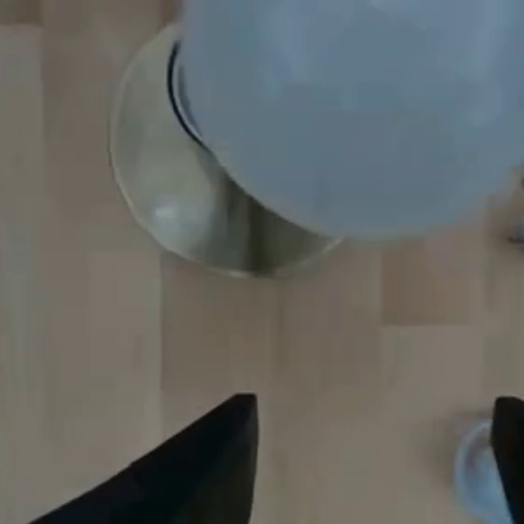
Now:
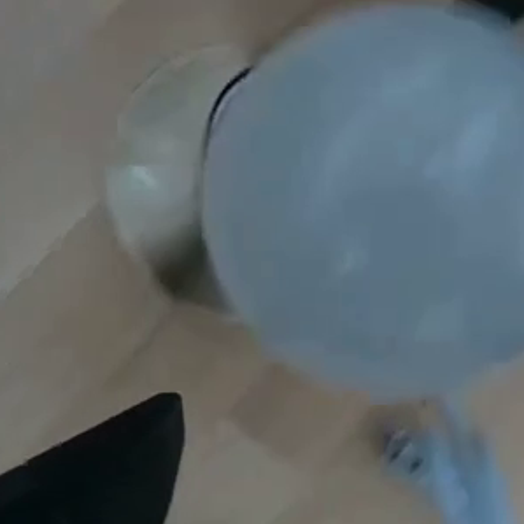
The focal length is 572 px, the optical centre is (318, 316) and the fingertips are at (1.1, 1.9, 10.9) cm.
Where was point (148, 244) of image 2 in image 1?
[218, 253]
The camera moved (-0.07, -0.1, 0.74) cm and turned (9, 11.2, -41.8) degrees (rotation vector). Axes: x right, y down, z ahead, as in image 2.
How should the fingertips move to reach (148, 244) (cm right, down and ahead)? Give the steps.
Same point in image 1: (218, 253)
Lens distortion: small
With the camera's turn undone = (218, 253) rotated by (-9, -11.2, 41.8) degrees = (149, 243)
Parallax in x = 149 - 148 = 1 px, too small to triangulate
Depth by eye: about 20.6 cm
Right of the camera = (x - centre x) * depth / focal length = (148 - 318) * 20.6 / 572 = -6.1 cm
Down from the camera = (y - centre y) * depth / focal length = (244 - 316) * 20.6 / 572 = -2.6 cm
Offset = (right, down, depth) - fingertips = (-6.1, -2.6, 20.6) - (1.1, 1.9, 10.9) = (-7.2, -4.5, 9.7) cm
Is that point where the fingertips would close? no
